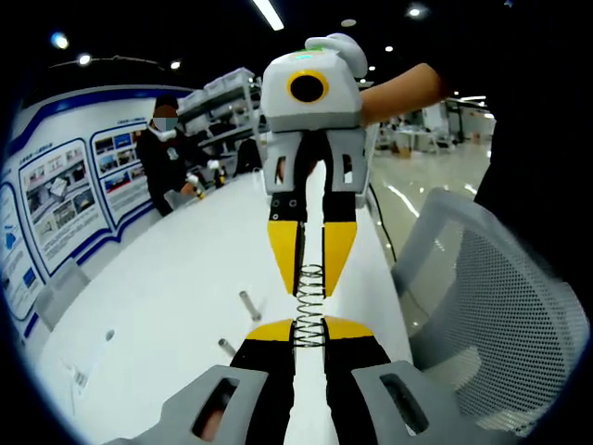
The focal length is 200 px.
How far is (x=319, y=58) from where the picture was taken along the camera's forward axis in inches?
3.65

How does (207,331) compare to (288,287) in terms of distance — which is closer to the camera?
(288,287)

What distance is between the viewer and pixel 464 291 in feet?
0.572

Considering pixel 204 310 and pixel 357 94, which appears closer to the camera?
pixel 357 94

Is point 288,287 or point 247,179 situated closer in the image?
point 288,287

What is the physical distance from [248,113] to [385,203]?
2050 mm

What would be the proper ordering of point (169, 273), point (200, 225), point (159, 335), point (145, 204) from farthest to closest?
point (145, 204) → point (200, 225) → point (169, 273) → point (159, 335)

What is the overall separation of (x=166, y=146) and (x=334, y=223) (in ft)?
5.189

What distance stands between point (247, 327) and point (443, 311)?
0.290m

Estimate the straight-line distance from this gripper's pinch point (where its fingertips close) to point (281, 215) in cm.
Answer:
6.9

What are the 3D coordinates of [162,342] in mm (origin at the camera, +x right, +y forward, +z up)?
(-254, 242, -210)

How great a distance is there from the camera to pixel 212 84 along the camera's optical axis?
5.889 feet

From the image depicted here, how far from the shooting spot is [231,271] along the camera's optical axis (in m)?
0.415

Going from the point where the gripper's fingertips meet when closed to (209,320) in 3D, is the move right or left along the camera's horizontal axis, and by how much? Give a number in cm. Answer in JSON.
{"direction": "left", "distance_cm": 16.7}

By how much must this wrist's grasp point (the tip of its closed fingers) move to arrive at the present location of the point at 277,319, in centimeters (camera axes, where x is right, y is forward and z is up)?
(-4.2, 16.3, -8.4)

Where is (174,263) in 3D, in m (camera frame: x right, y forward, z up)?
(-0.383, 0.492, -0.110)

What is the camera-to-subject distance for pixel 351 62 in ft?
0.343

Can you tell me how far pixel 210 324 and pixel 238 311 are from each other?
0.188ft

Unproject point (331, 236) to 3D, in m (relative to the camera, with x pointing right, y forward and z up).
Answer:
(0.017, 0.118, -0.006)

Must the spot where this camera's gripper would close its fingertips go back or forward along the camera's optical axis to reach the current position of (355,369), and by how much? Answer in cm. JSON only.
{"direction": "back", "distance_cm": 6.0}

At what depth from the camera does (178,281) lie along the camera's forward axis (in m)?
0.409

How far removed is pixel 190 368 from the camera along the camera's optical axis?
201 mm

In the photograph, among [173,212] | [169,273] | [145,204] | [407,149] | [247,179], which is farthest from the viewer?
[407,149]

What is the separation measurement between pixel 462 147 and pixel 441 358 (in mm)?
6566

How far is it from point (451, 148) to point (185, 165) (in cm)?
617.8

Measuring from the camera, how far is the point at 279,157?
0.145m

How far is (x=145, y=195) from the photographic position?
5.941ft
